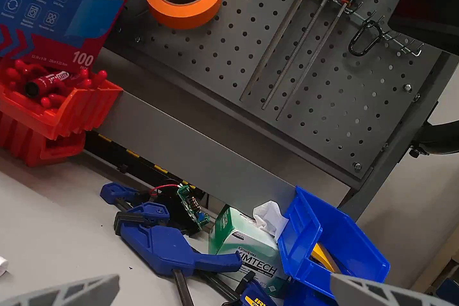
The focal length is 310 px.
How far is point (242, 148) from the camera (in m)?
0.571
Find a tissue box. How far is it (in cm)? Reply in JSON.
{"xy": [235, 231], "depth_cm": 44.7}
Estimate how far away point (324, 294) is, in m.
0.347
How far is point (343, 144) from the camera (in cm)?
51.4
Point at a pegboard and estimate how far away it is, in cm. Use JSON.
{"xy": [352, 101], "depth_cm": 49.4}
